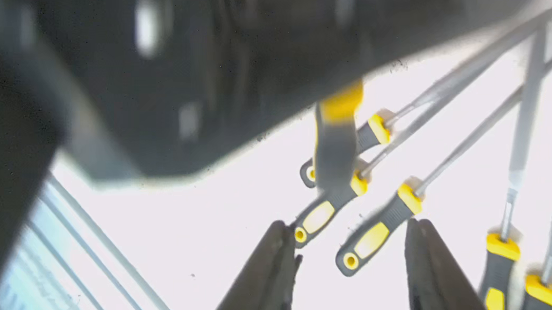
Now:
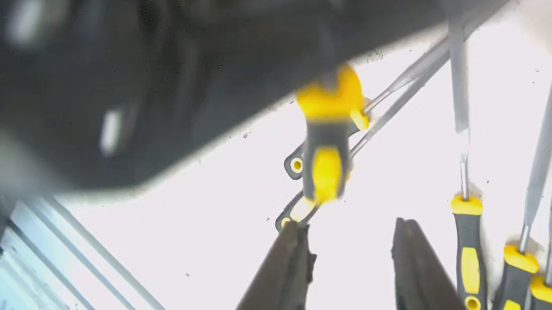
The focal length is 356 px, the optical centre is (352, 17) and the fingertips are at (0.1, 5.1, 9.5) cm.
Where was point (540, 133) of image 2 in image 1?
out of view
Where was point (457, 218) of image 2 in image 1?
[490, 256]
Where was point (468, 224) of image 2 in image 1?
[500, 266]
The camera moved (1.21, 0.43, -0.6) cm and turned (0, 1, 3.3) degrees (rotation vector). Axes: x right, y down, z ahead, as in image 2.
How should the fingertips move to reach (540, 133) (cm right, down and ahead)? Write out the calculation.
In image 1: out of view, so can't triangulate
Depth by eye: about 19.1 cm
Right of the camera: about 10.1 cm
Down from the camera: about 5.8 cm
From the fingertips = (right, down, depth) - fingertips = (10.1, 5.8, 19.1) - (0.1, 5.1, 9.5) = (10.0, 0.7, 9.6) cm
If I closed now, would that point be between the fingertips? no
